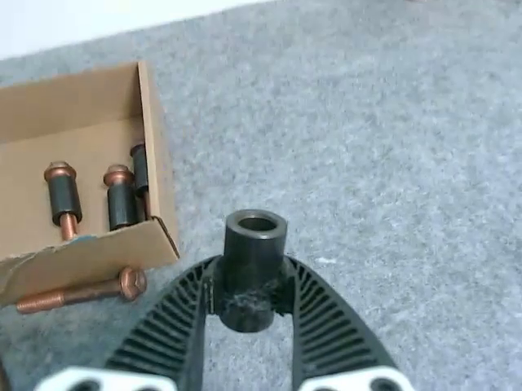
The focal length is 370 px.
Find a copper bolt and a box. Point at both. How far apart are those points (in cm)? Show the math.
Copper bolt: pixel (129, 285), depth ≈ 21.4 cm
Box: pixel (84, 120), depth ≈ 31.6 cm
Offset in the image plane ≈ 14.0 cm
Depth offset = 31.6 − 21.4 = 10.2 cm
Straight-line distance = √(offset in the image plane² + depth offset²) = √(14.0² + 10.2²) = 17.3 cm
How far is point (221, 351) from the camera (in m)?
0.20
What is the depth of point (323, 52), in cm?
37.1
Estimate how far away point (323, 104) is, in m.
0.32
